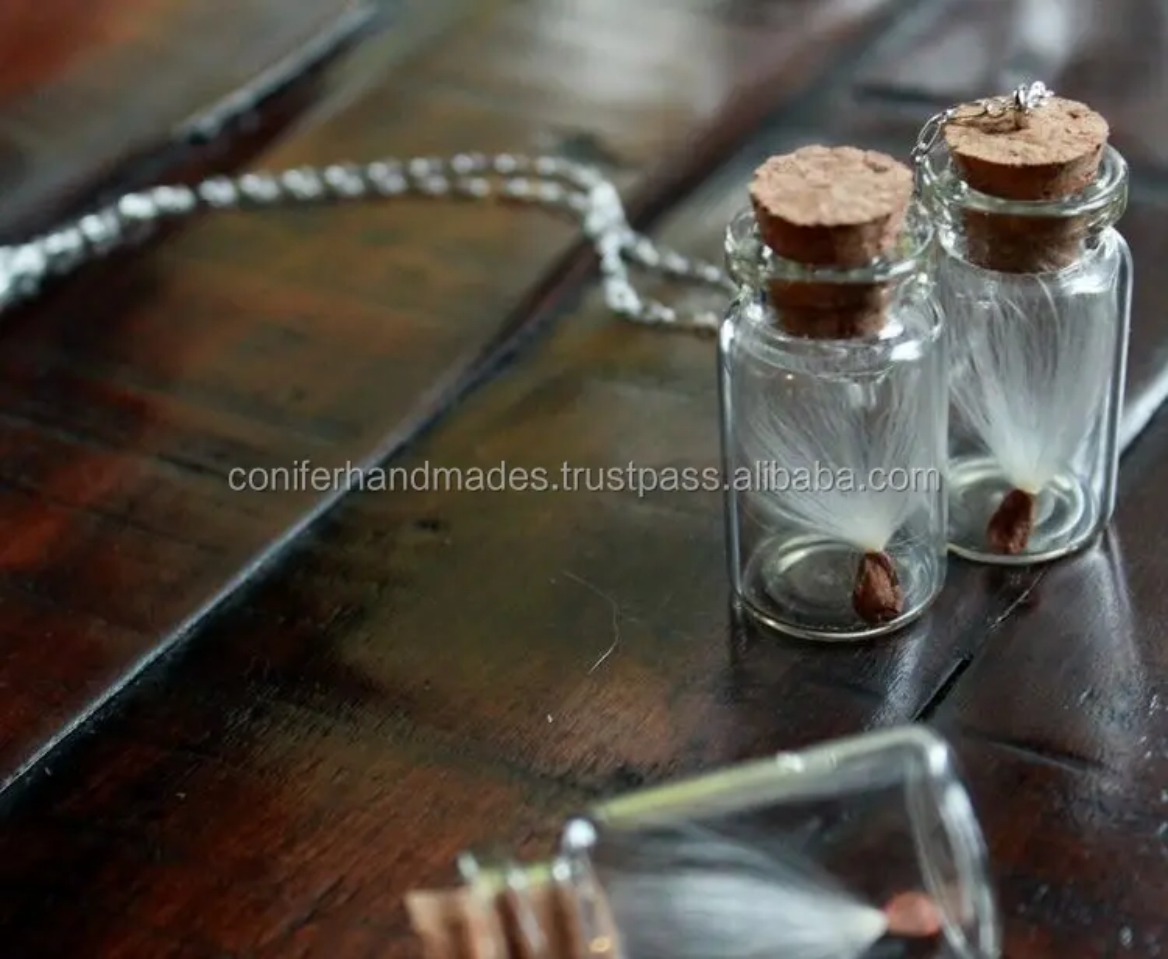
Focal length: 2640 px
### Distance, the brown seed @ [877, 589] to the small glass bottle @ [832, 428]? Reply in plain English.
Straight-line distance, the brown seed @ [877, 589] to the small glass bottle @ [832, 428]: 15 millimetres.

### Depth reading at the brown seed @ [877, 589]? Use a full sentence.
The camera sees the brown seed @ [877, 589] at a depth of 238 millimetres.

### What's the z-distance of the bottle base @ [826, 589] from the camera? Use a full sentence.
By my estimate, the bottle base @ [826, 589] is 243 millimetres from the camera.

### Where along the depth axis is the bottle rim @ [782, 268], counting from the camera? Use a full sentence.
The camera is separated from the bottle rim @ [782, 268] by 222 millimetres.

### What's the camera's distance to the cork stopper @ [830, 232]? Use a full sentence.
By my estimate, the cork stopper @ [830, 232] is 219 millimetres from the camera.

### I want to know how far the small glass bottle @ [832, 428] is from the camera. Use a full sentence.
The camera is separated from the small glass bottle @ [832, 428] by 239 millimetres.

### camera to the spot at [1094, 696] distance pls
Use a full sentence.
Relative to the camera, the spot at [1094, 696] sits at a depth of 228 millimetres.

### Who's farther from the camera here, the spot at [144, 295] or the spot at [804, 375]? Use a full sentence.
Given the spot at [144, 295] and the spot at [804, 375], the farther one from the lens is the spot at [144, 295].

